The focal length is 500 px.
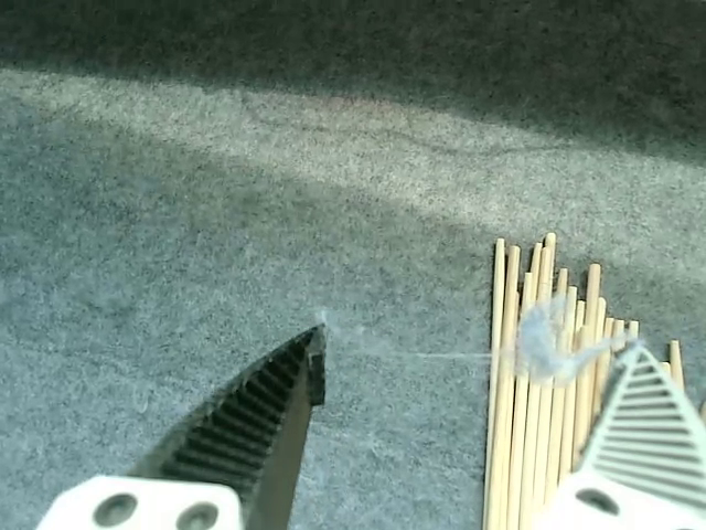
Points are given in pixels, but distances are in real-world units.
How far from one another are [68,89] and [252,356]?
208 millimetres

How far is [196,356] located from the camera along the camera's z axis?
26.8 centimetres

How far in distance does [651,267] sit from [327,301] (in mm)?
170

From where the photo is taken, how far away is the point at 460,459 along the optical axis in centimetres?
24.6

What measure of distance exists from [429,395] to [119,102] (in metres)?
0.254

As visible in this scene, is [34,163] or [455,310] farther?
[34,163]

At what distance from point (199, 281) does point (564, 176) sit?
0.689 feet

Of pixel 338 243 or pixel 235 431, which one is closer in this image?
pixel 235 431

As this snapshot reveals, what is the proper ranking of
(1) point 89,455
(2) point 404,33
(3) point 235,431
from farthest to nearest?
(2) point 404,33
(1) point 89,455
(3) point 235,431

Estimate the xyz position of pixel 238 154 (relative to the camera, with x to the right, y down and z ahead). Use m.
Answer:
(-0.067, -0.065, 0.293)

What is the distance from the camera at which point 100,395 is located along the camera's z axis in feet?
0.876

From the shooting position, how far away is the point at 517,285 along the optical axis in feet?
0.859

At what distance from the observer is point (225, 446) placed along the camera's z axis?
89mm

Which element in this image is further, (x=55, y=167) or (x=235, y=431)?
(x=55, y=167)

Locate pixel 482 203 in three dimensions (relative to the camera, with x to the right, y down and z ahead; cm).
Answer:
(7.1, -3.4, 27.5)

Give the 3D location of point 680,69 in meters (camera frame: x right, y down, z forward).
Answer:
(0.186, -0.111, 0.283)

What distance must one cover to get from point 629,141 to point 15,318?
1.168 ft

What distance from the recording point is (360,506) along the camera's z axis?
244mm

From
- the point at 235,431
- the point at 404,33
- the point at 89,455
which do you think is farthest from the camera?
the point at 404,33

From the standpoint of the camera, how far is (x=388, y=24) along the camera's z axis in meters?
0.303

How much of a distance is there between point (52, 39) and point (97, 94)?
5.7 cm

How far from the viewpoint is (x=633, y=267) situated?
0.856 feet

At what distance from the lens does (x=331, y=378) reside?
25.9 cm
